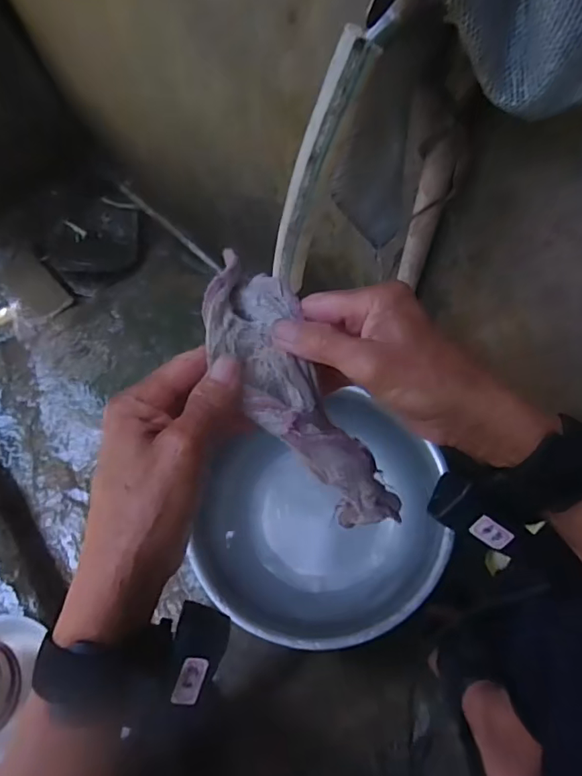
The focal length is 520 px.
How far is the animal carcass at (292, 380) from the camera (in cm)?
34.5
